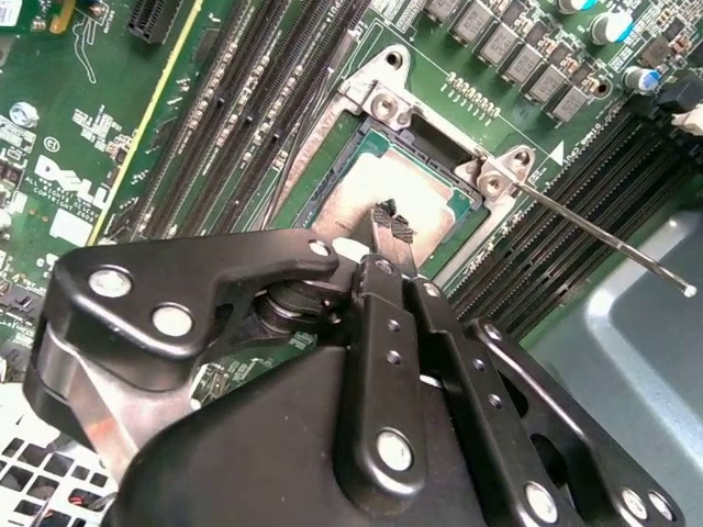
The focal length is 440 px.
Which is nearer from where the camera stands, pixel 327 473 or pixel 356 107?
pixel 327 473

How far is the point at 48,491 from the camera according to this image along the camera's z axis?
21.3 cm

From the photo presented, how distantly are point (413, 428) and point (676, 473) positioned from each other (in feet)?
0.34

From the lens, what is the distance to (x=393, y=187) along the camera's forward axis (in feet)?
0.49

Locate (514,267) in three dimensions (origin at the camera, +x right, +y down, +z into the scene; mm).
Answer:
(64, 2, 169)

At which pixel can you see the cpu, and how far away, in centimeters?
[355,200], 15.1 centimeters

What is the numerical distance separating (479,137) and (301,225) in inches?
2.74

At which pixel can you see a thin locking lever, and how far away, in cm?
(586, 225), 11.7 cm

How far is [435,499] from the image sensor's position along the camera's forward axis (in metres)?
0.07

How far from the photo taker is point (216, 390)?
0.638ft

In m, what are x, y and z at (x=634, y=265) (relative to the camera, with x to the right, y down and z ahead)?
(0.112, 0.002, 0.170)

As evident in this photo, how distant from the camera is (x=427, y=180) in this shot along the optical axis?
148 mm

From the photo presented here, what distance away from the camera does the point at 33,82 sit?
0.14m

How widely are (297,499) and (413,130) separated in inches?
4.71

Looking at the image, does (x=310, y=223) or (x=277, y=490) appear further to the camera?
(x=310, y=223)

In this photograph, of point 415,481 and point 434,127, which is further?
point 434,127

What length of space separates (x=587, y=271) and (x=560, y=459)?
0.10 m

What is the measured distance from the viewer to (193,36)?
109 mm

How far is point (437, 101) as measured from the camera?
142mm
